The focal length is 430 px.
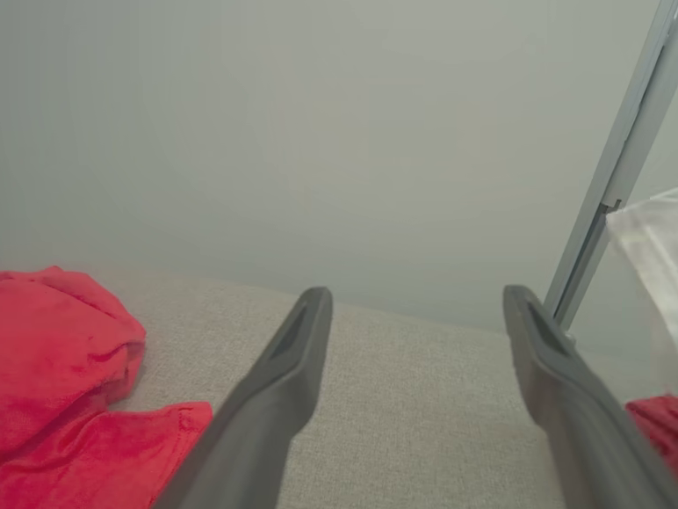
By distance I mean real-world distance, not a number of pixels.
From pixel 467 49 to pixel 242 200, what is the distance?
39.2 centimetres

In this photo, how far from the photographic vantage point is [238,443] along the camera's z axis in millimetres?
69

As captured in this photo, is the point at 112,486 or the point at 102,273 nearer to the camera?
the point at 112,486

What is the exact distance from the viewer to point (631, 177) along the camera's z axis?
60.8cm

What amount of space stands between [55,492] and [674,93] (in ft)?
2.589

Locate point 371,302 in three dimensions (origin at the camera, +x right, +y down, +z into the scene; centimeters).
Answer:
(5.6, 8.1, 73.0)

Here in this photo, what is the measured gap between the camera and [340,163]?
0.655 m

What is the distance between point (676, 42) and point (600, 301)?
0.418m

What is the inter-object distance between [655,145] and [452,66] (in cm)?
33.6

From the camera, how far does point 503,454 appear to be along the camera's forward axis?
0.269m

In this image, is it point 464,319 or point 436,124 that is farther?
point 464,319

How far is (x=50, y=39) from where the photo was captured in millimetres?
640

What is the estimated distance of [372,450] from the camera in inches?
10.42

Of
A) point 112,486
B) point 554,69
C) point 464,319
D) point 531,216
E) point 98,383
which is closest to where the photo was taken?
point 112,486

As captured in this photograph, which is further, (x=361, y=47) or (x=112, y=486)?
(x=361, y=47)

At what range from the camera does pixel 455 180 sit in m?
0.642

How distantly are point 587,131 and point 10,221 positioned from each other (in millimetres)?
887

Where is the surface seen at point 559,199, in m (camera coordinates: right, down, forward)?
(0.345, -0.089, 0.632)

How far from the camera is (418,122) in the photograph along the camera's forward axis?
620mm

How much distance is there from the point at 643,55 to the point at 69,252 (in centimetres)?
91.0

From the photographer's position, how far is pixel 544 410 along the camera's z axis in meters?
0.071

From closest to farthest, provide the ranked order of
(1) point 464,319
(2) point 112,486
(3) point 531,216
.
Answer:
1. (2) point 112,486
2. (3) point 531,216
3. (1) point 464,319

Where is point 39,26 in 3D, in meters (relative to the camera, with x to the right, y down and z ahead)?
(-0.386, -0.297, 0.634)
